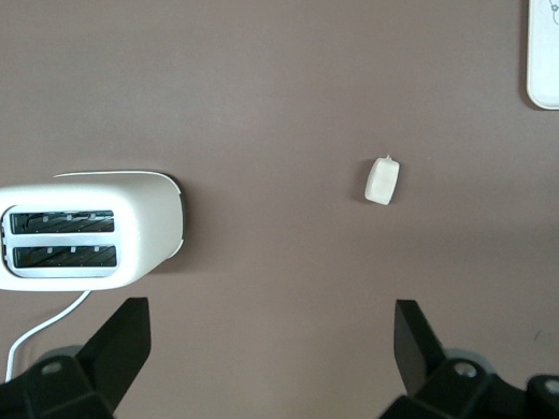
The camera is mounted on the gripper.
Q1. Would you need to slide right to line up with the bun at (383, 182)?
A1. yep

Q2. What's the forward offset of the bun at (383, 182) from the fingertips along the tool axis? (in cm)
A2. 42.3 centimetres

